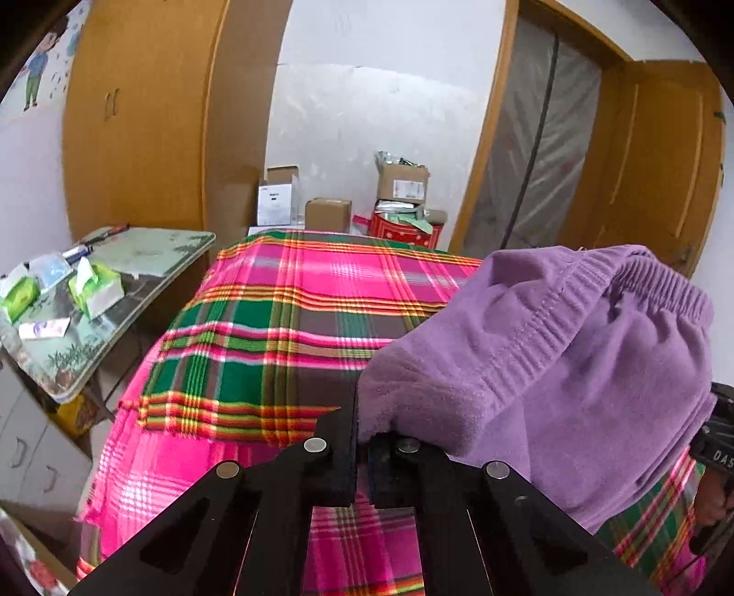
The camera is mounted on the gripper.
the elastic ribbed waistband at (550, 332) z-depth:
0.105 m
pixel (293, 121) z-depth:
1.016 m
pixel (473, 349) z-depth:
0.112 m
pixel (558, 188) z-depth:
1.359 m
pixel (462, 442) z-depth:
0.082 m
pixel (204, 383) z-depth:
0.184 m
